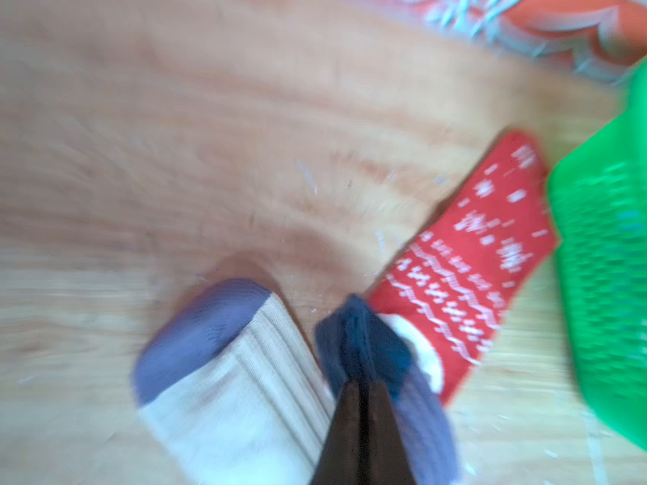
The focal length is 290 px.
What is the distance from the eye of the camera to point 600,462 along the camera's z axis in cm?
20.0

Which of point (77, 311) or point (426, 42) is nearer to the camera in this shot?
point (77, 311)

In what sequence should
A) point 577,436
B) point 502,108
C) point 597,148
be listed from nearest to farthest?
1. point 597,148
2. point 577,436
3. point 502,108

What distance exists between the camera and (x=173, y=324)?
0.178 m

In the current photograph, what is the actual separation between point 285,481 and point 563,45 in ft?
1.385

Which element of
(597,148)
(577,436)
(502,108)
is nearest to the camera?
(597,148)

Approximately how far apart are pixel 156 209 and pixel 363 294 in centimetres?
13.7

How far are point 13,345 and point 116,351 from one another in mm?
45

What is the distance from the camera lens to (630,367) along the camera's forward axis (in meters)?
0.154

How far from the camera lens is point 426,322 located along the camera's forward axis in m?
0.193

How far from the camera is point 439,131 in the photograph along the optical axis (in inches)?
9.07

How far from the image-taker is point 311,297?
0.194m

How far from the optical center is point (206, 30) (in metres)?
0.217

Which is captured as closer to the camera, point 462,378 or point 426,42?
point 462,378

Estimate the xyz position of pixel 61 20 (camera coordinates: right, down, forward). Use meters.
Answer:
(-0.163, -0.131, 0.204)

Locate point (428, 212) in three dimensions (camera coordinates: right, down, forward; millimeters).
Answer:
(80, -22, 216)

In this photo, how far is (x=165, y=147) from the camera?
0.199 m

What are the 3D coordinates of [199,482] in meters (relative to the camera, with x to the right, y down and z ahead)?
(-0.064, 0.118, 0.170)

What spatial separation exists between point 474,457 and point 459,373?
52 mm

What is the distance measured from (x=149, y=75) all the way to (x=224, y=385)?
0.619 feet

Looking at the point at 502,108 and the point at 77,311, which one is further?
the point at 502,108

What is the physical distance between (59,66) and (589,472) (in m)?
0.437

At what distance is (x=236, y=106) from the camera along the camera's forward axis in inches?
8.26
